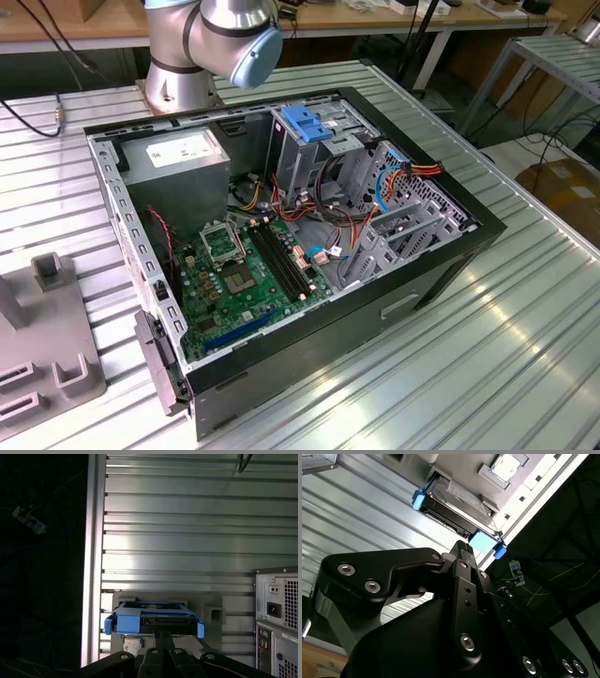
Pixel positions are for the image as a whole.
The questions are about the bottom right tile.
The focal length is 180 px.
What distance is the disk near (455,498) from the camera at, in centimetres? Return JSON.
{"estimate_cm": 22.1}
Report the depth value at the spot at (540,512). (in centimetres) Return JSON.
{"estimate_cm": 115.6}
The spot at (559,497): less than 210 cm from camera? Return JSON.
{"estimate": true}
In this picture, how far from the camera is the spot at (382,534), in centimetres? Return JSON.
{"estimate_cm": 38.5}
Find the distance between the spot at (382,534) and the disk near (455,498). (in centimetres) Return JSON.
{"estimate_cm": 22.1}
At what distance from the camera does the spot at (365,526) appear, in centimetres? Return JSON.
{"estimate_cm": 37.6}
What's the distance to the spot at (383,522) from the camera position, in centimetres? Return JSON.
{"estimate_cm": 36.8}
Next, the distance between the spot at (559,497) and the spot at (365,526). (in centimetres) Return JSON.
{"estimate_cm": 115.2}
